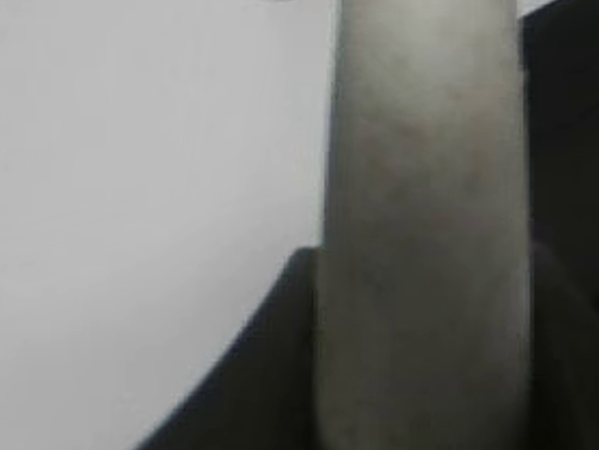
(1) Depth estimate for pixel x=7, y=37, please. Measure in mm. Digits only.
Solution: 309
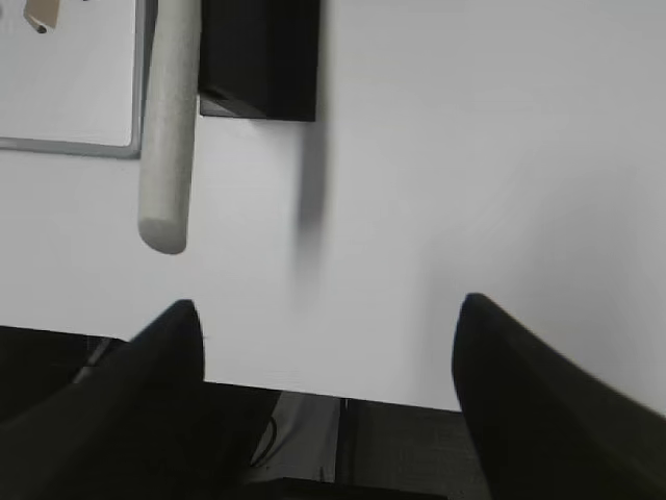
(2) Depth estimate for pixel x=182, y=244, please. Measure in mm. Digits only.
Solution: 215
